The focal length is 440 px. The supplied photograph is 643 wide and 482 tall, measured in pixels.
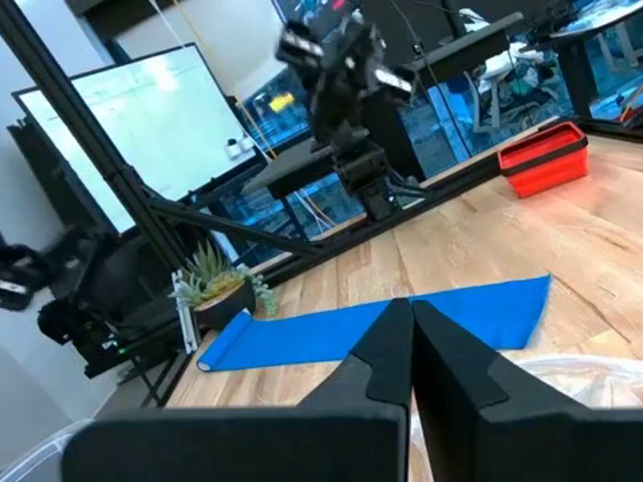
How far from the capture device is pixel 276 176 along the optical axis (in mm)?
1197

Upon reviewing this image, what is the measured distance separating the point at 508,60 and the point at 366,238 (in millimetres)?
637

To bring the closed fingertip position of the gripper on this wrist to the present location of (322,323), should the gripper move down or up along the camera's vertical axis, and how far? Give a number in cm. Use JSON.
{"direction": "down", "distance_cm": 8.7}

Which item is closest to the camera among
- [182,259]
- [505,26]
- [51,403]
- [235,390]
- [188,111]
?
[235,390]

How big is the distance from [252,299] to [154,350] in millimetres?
278

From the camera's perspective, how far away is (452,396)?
0.218 feet

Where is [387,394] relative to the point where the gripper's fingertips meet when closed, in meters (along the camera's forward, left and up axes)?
(-0.046, 0.013, -0.003)

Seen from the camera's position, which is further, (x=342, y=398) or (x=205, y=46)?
(x=205, y=46)

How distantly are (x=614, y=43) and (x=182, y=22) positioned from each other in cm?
318.5

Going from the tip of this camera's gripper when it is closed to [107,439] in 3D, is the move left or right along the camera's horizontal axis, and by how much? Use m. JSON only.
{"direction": "left", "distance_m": 0.040}

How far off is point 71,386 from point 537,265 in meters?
3.13

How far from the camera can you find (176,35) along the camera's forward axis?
136.48 inches

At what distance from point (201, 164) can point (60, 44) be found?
116.2 cm

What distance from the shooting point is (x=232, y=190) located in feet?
11.19

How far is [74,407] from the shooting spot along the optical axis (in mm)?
2845

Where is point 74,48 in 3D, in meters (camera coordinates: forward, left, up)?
(3.160, 1.679, 1.317)

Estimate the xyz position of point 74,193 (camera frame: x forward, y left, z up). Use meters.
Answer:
(2.713, 1.440, 0.279)

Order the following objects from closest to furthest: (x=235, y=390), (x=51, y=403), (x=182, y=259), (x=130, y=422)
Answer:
(x=130, y=422), (x=235, y=390), (x=182, y=259), (x=51, y=403)

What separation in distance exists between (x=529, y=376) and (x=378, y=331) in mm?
29

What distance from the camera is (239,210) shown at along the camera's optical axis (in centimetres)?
340.7

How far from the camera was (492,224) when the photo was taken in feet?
1.84

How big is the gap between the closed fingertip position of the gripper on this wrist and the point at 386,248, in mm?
579

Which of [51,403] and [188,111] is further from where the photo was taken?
[188,111]

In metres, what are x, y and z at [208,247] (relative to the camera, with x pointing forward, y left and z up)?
(0.765, 0.190, -0.010)

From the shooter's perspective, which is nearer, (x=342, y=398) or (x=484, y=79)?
(x=342, y=398)

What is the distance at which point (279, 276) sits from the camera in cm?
79.3

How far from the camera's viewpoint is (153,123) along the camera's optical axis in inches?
122.01
